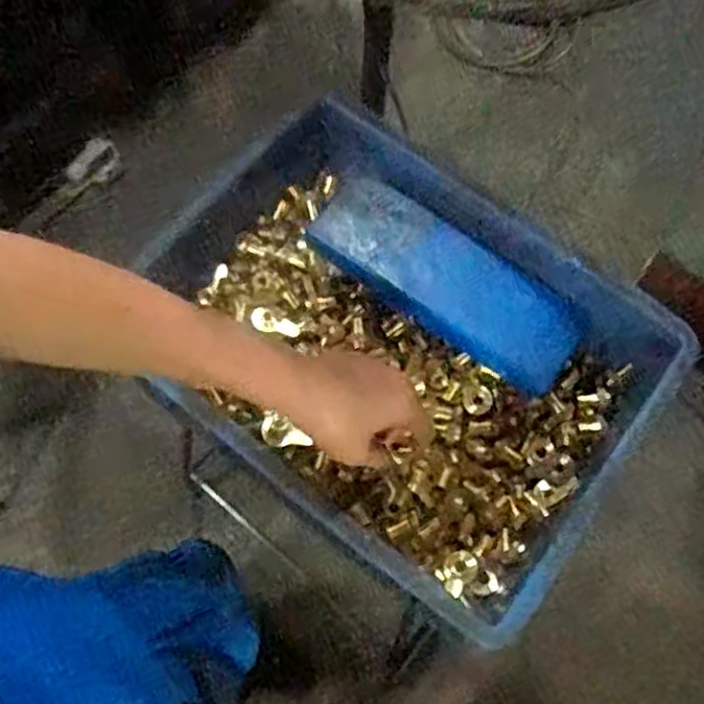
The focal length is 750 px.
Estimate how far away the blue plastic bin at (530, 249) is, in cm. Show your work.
Edges: (152, 241), (587, 531)
Physical size ≈ 44.6 cm
Size in pixels = √((587 - 152)² + (531 - 241)²) = 523 px
Distance = focal length × physical size / size in pixels = 750 × 44.6 / 523 = 64.0 cm
